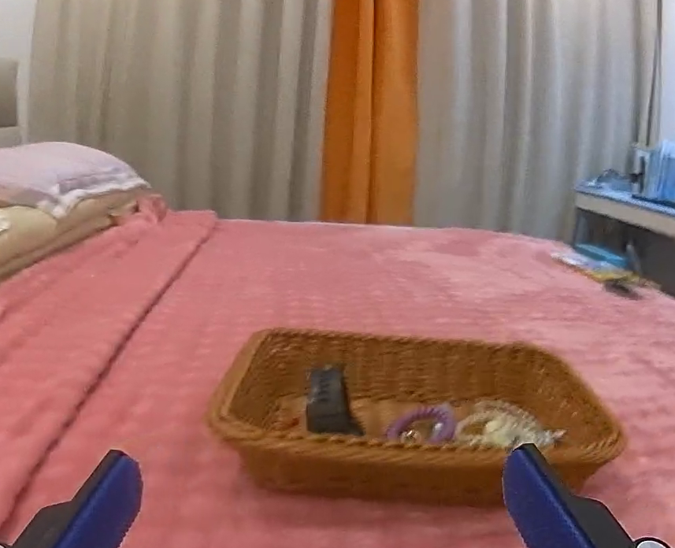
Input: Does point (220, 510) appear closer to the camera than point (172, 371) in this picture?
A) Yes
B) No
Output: A
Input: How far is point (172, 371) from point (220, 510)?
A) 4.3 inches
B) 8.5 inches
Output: B
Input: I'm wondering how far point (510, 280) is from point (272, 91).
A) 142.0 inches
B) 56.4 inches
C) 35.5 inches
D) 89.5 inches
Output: B
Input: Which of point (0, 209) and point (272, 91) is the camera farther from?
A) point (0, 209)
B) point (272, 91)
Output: B
